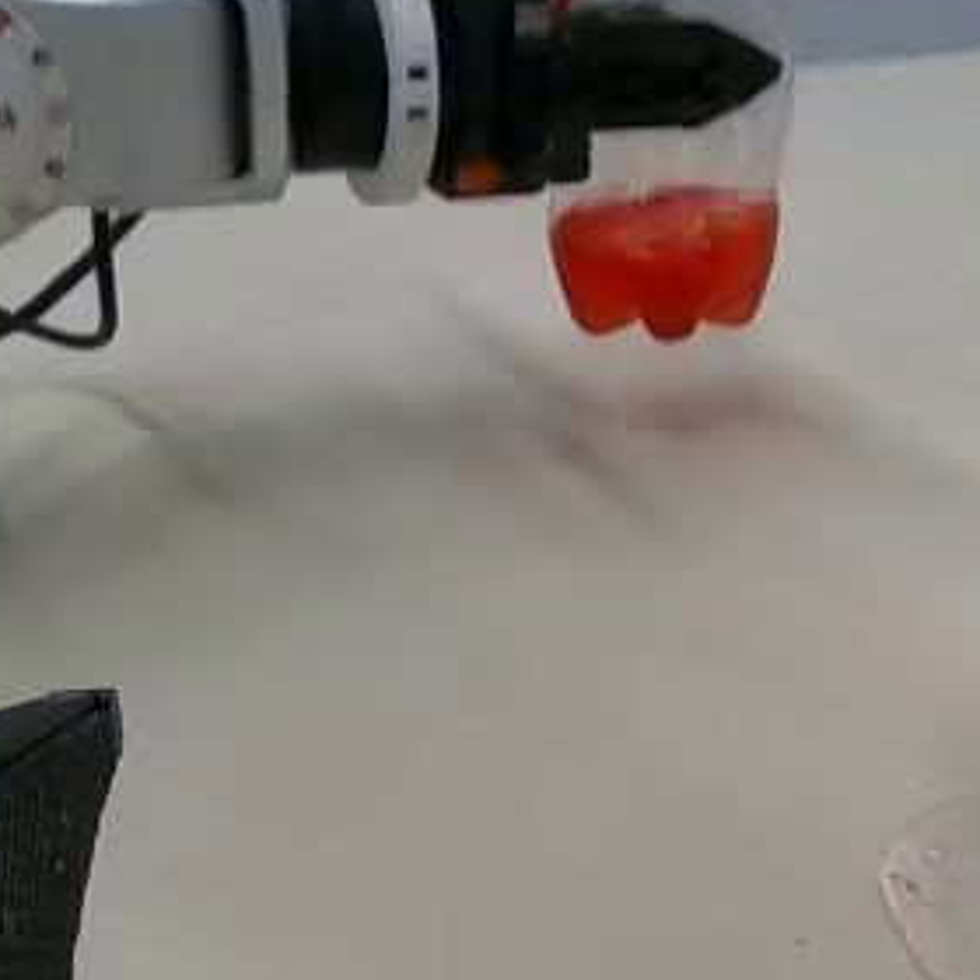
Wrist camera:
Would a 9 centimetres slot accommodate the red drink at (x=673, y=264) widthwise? yep
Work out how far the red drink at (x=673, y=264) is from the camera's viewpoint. 39.8 centimetres
